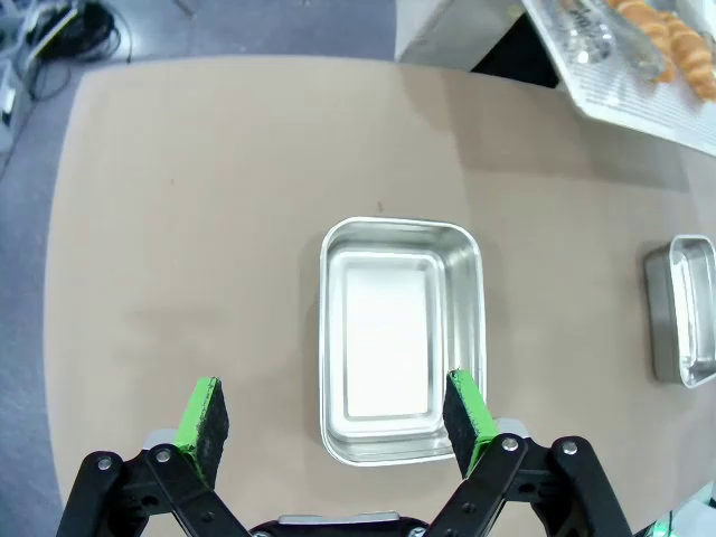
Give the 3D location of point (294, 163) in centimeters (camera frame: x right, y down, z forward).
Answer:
(-5.8, -10.2, 36.1)

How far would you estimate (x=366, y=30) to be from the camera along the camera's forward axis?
1384 mm

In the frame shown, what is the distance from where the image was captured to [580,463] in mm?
85

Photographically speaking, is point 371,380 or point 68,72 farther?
point 68,72

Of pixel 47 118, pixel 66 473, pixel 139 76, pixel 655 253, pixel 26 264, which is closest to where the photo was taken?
pixel 66 473

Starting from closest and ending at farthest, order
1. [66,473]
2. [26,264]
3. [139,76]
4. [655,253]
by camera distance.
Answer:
1. [66,473]
2. [139,76]
3. [655,253]
4. [26,264]

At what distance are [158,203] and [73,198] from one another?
93 millimetres

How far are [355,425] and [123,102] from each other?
38.7 cm

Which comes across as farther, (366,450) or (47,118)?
(47,118)

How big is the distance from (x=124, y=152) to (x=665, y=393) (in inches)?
26.90

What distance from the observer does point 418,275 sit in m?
0.363

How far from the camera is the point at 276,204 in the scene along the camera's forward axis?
352 millimetres

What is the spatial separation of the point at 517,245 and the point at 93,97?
47.0cm

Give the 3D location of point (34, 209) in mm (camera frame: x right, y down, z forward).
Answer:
(-1150, -230, 1106)

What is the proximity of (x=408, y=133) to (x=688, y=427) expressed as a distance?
0.551m

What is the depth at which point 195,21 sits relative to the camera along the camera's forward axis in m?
1.271

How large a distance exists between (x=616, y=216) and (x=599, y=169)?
62mm

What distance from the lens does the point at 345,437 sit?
0.330 m

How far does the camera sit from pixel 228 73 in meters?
0.365

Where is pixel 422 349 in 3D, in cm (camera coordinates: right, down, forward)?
(5.8, 6.7, 35.5)

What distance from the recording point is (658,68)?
280 mm

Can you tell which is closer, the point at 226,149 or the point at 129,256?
the point at 129,256

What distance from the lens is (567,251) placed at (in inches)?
15.75
